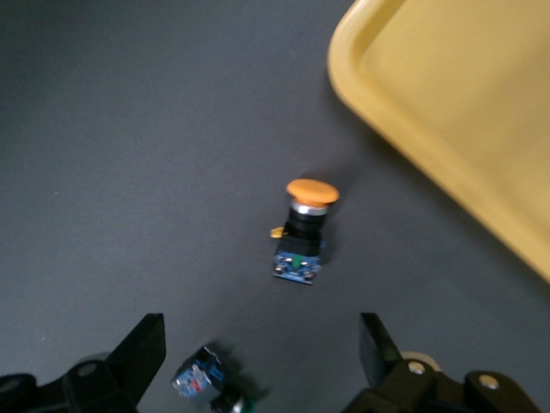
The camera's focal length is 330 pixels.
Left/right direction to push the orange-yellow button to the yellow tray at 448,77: right.
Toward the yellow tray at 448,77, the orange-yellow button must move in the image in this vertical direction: up.
